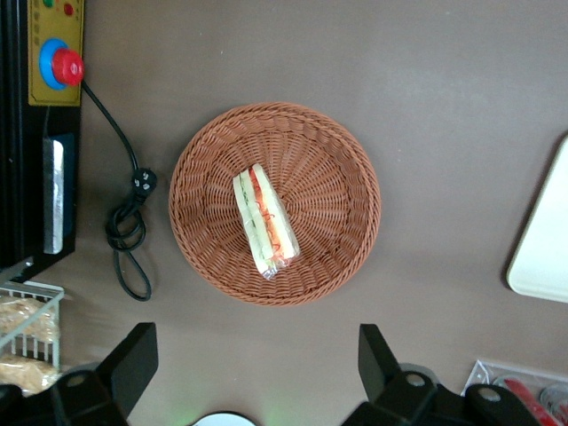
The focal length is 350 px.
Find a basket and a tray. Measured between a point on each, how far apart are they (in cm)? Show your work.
Basket: pixel (337, 177), depth ≈ 49.8 cm
Tray: pixel (541, 257), depth ≈ 53.8 cm
Difference across the image ≈ 34.9 cm
Depth difference = 53.8 − 49.8 = 4.0 cm
Straight-line distance = √(difference across the image² + depth difference²) = √(34.9² + 4.0²) = 35.1 cm
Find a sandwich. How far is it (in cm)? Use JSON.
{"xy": [264, 223], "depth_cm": 43.9}
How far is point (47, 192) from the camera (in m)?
0.426
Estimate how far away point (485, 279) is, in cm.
55.7
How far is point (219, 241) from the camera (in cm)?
53.7
